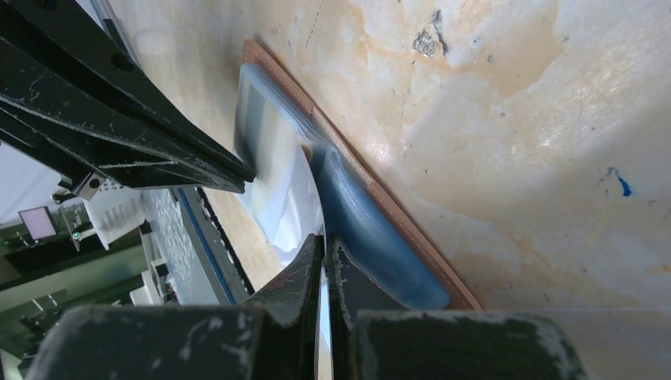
- Is the gap between the camera and pixel x=441, y=223 smaller than 20 centimeters?
A) No
B) Yes
- B
- What is the distance between pixel x=274, y=147 and pixel x=331, y=53, measured point to point?
A) 11.4 centimeters
B) 5.4 centimeters
- B
- how far pixel x=147, y=46 from pixel x=226, y=184
A) 14.6 centimeters
B) 7.7 centimeters
C) 4.1 centimeters
D) 27.6 centimeters
- D
